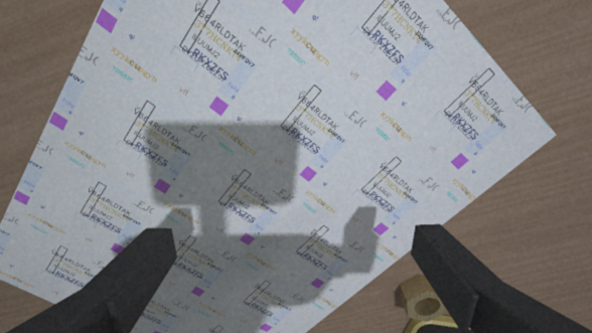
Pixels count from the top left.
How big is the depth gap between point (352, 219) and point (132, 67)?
~35 millimetres
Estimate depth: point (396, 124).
~132 millimetres
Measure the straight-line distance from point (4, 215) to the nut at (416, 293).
~260 millimetres
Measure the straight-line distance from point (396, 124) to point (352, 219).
~62 millimetres
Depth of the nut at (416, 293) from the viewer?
~165 millimetres
